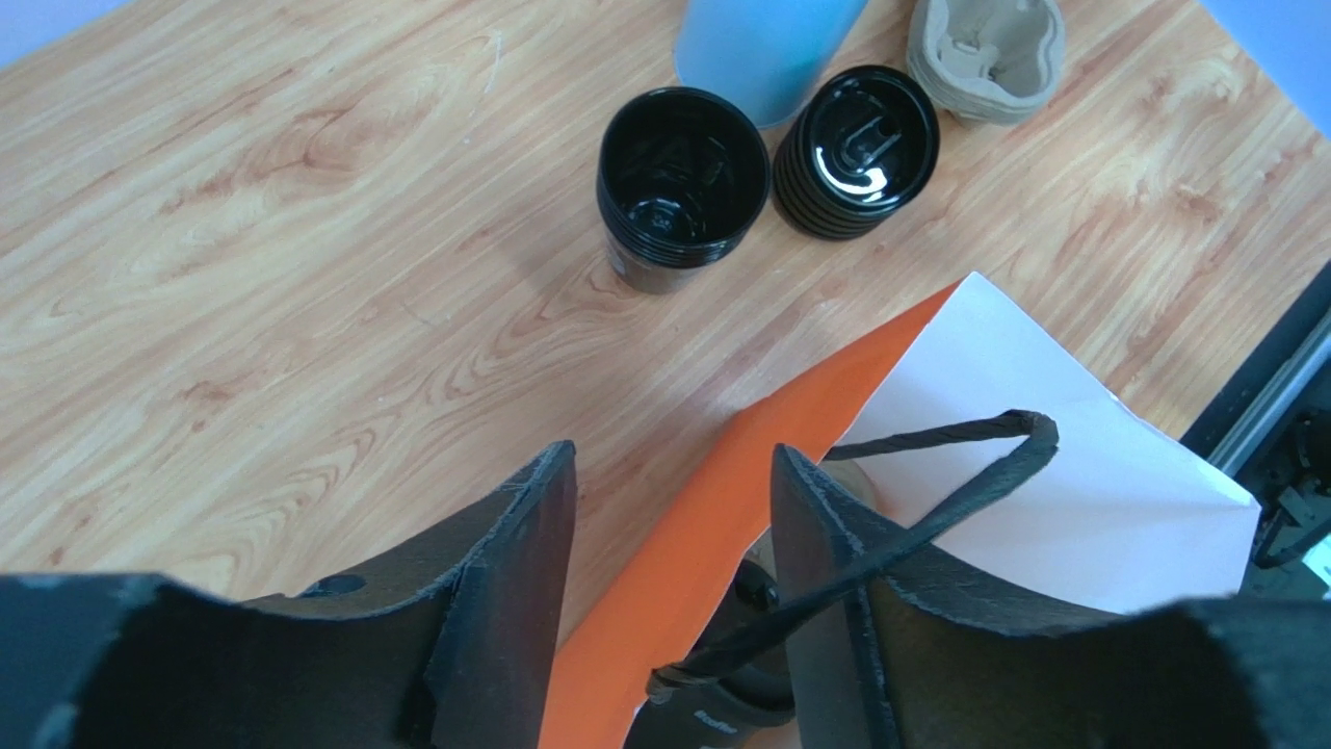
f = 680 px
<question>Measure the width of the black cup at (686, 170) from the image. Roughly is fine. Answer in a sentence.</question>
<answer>For the black cup at (686, 170), the width is 4 in.</answer>
